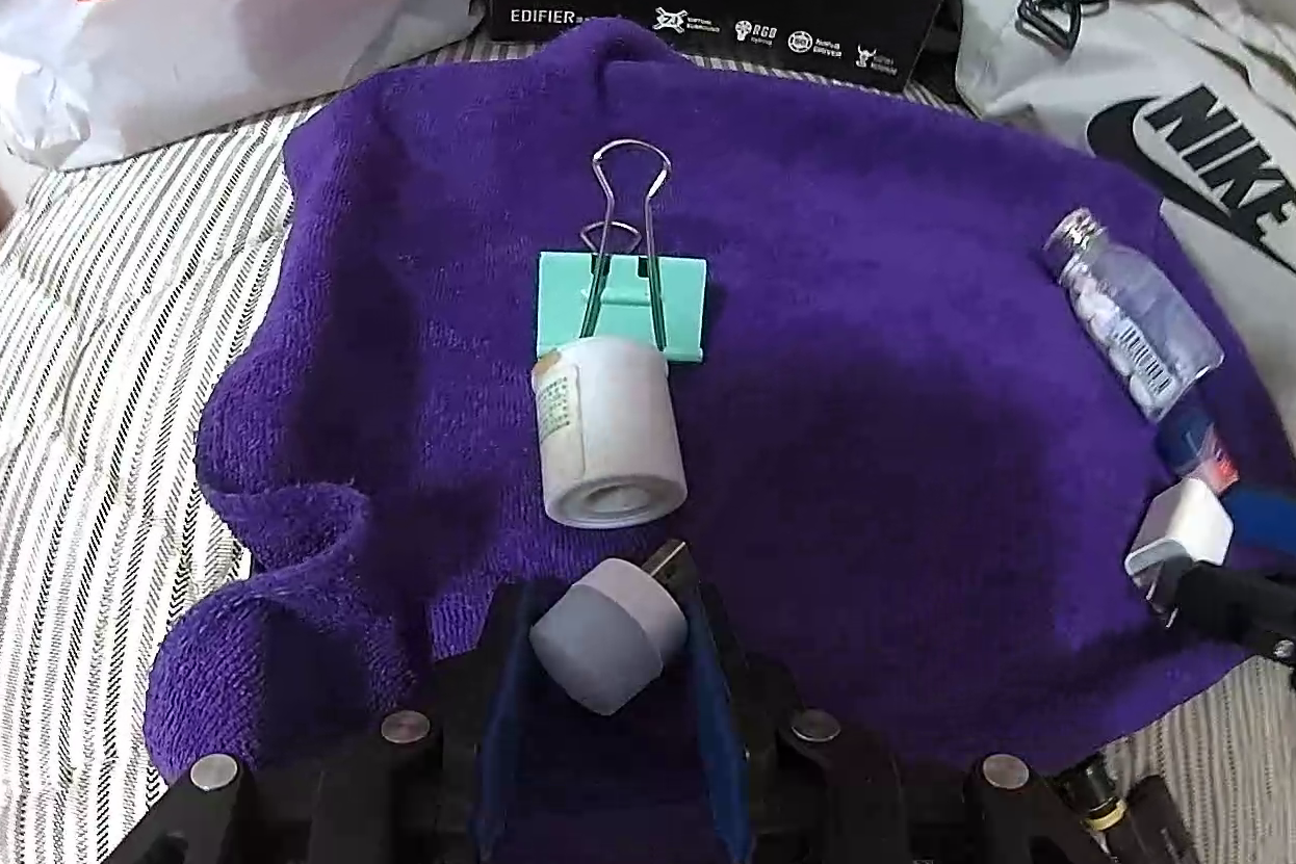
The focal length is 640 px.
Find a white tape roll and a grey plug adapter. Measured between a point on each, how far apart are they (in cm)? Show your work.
White tape roll: pixel (610, 443), depth ≈ 11.8 cm
Grey plug adapter: pixel (604, 637), depth ≈ 10.5 cm
Offset across the image ≈ 3.3 cm
Depth offset = 11.8 − 10.5 = 1.3 cm
Distance = √(offset across the image² + depth offset²) = √(3.3² + 1.3²) = 3.5 cm
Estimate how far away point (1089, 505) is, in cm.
15.4
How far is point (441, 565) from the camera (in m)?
0.128
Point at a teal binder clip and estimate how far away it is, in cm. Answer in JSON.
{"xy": [621, 314], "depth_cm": 15.4}
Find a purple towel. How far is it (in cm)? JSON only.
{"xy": [876, 261], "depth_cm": 19.0}
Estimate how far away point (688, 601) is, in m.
0.115
